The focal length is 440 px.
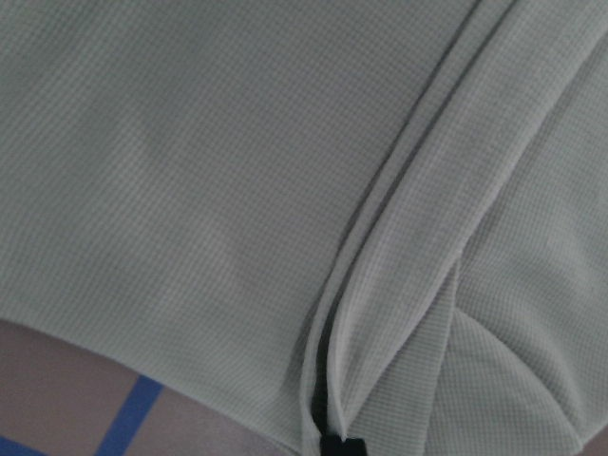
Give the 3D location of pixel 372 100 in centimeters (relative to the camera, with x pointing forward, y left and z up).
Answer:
(15.4, -2.4, 4.4)

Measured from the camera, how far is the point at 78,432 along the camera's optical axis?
0.169m

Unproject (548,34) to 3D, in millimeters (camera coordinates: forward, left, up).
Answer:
(156, -87, 69)

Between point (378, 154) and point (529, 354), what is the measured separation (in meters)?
0.103

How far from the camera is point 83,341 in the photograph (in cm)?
15.6

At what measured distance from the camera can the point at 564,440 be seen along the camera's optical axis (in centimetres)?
17.5

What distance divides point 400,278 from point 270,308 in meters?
0.048

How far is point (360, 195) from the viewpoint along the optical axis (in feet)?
0.522

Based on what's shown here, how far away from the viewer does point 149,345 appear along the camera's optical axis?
0.516 ft

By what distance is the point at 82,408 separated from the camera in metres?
0.167

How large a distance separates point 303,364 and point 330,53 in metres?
0.111

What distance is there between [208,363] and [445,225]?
0.326 feet

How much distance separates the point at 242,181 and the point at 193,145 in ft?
0.067

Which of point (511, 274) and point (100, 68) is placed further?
point (511, 274)

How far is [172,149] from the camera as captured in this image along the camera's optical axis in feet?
0.484

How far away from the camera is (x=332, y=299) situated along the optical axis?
16.1 cm

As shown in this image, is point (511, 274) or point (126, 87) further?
point (511, 274)

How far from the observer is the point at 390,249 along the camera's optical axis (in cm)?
15.8

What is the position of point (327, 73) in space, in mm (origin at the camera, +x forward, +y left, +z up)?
(150, -8, 52)

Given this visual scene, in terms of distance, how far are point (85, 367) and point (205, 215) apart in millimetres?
75
